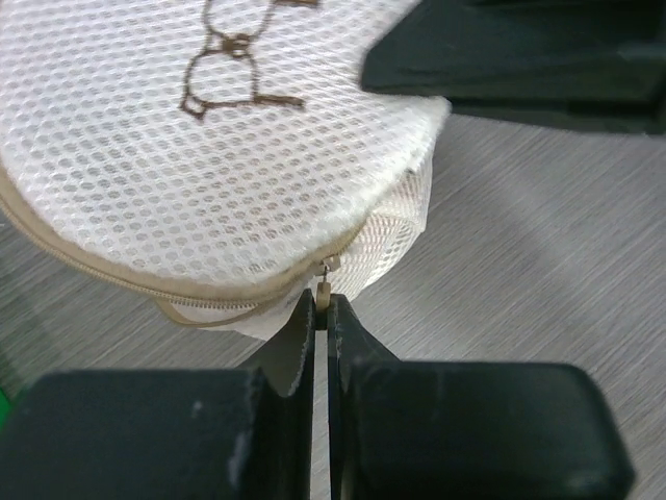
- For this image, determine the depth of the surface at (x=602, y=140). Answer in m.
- 0.293m
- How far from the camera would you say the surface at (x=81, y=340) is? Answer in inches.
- 9.9in
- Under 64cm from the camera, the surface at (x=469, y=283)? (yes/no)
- yes
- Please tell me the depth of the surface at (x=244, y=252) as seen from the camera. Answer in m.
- 0.129m
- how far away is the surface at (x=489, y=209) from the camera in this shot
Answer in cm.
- 28.1cm
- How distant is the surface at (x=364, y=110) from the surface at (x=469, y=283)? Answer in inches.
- 7.1in
